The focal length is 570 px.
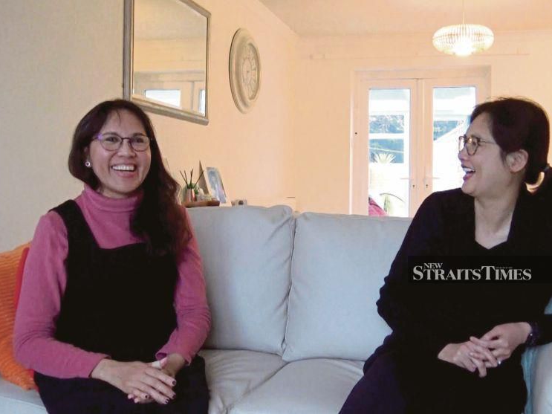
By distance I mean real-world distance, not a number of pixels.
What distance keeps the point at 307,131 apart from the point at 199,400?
508 centimetres

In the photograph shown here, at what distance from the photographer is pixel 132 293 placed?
149 cm

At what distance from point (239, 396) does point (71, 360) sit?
45 centimetres

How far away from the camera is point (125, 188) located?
5.05 ft

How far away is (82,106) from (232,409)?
1.65 m

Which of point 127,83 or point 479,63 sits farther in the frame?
point 479,63

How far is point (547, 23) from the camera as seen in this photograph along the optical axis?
5.42m

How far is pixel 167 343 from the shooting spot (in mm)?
1533

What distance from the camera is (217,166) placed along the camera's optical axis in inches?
161

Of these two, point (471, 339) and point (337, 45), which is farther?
point (337, 45)

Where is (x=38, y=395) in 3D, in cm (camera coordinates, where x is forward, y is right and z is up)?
(146, -60, -48)

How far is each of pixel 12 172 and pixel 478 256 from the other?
1.67 m

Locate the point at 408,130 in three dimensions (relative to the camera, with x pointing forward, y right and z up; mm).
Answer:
(6182, 1447, 837)

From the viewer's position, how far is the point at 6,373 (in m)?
1.48

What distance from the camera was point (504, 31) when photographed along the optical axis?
570 cm

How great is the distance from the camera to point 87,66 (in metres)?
2.60

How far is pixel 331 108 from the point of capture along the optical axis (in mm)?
6197

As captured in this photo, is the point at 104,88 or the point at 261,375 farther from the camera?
the point at 104,88

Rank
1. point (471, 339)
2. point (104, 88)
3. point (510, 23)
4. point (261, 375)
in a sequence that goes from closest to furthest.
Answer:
1. point (471, 339)
2. point (261, 375)
3. point (104, 88)
4. point (510, 23)

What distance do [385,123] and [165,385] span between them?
534cm

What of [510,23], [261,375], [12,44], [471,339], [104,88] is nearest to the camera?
[471,339]

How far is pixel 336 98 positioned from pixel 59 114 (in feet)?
13.7

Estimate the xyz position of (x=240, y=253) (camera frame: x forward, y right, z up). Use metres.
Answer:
(1.94, -0.12, -0.16)
